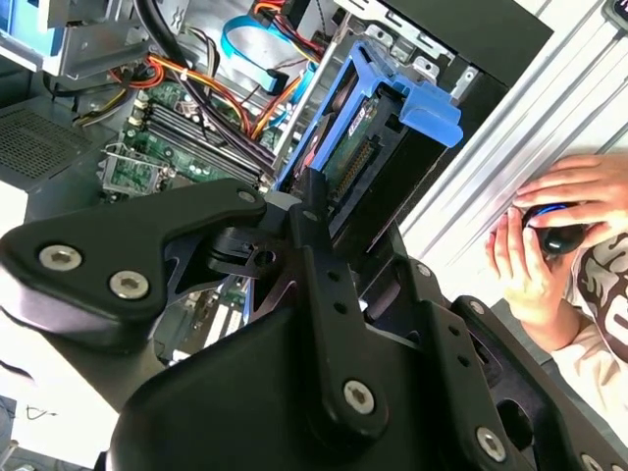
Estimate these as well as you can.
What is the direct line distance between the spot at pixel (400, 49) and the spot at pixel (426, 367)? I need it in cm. 21.5 centimeters.
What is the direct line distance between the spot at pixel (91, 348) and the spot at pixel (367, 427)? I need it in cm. 4.7 centimeters.
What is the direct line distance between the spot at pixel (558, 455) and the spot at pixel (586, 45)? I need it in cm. 42.3 centimeters.
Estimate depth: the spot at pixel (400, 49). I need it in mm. 242 millimeters.
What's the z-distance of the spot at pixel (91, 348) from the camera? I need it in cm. 6.5 centimeters.
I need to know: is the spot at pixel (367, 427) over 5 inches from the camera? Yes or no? No.
